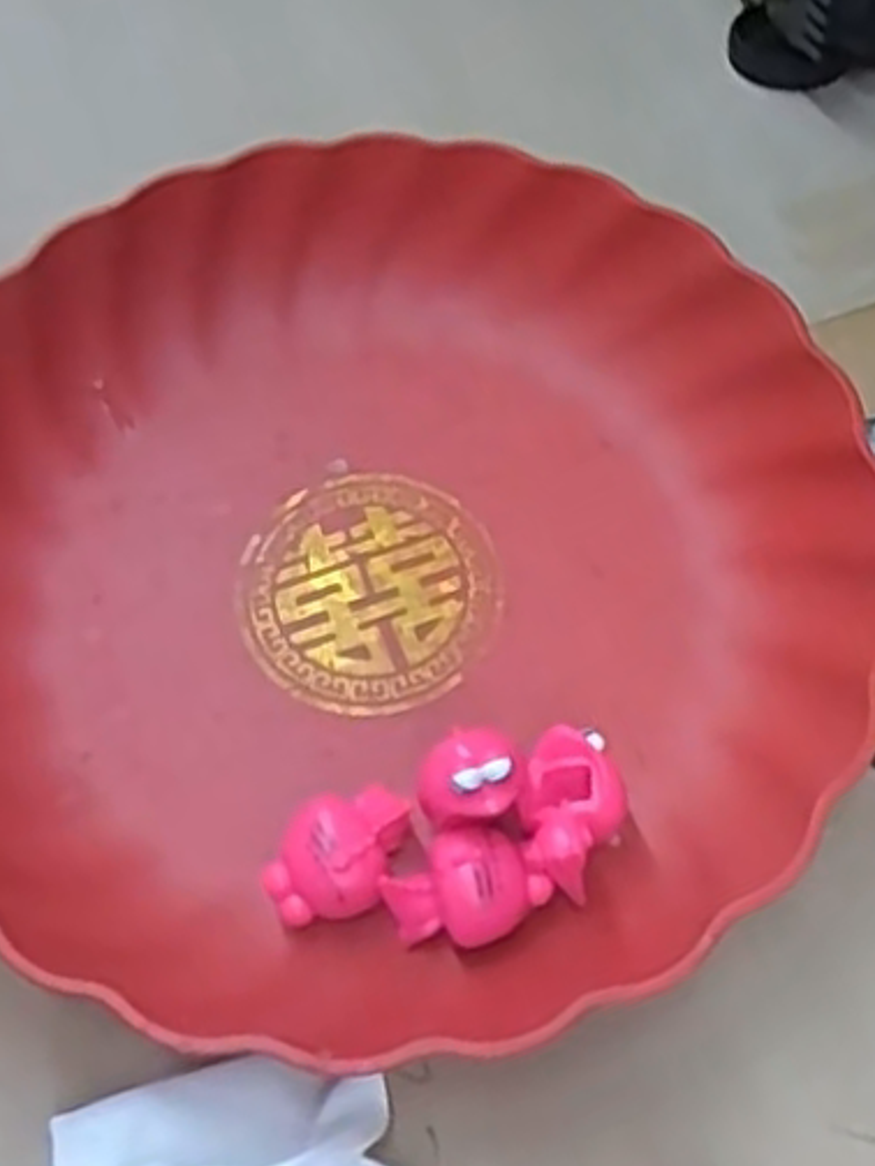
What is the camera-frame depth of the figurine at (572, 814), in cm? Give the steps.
Edge pixels: (589, 730), (556, 890)
Physical span parallel to the image plane ≈ 3.9 cm
Apparent span = √((589 − 556)² + (890 − 730)²) = 163 px
Focal length ≈ 1340 px
Depth = focal length × physical span / apparent span = 1340 × 3.9 / 163 = 32.1 cm
